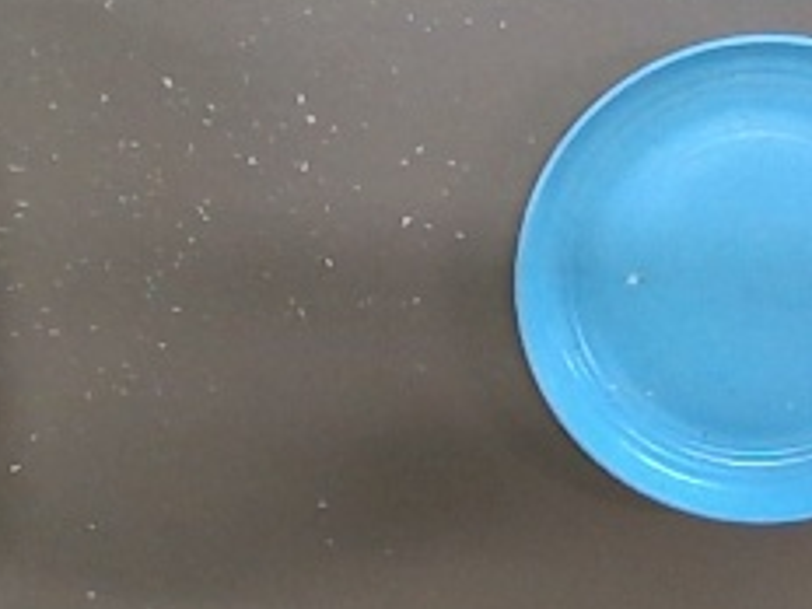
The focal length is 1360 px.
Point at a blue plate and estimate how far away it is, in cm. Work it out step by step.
Position in the image: (771, 243)
Opposite edges: (764, 36), (764, 519)
Apparent size = 519 - 36 = 483 px
Physical size ≈ 19.7 cm
Depth = focal length × physical size / apparent size = 1360 × 19.7 / 483 = 55.5 cm
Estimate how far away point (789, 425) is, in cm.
56.4
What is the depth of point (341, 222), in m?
0.558
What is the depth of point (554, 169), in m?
0.533
